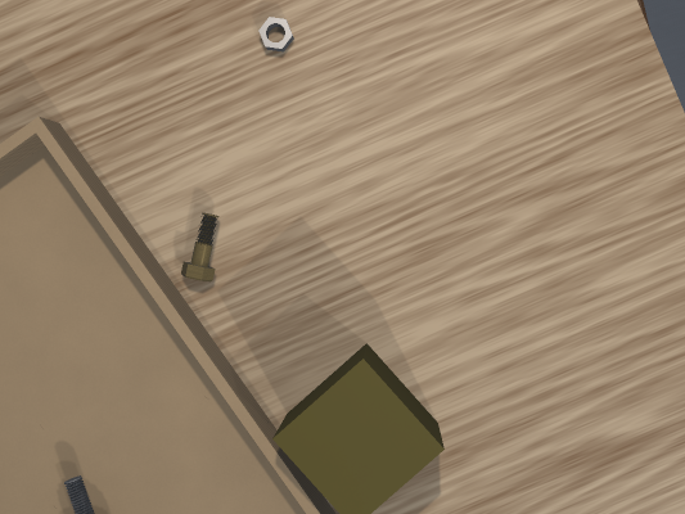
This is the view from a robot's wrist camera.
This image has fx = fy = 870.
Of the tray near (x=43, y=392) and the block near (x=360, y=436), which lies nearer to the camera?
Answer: The block.
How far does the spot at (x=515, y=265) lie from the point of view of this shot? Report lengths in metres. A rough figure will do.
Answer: Approx. 0.38m.
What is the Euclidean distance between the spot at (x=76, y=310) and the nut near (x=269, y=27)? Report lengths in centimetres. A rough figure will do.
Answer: Approx. 15cm.
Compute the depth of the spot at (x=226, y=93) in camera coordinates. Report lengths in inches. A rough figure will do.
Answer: Approx. 15in.
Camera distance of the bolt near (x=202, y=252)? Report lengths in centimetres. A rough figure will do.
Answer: Approx. 38cm.
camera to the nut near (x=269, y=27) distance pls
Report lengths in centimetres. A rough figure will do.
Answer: Approx. 38cm.
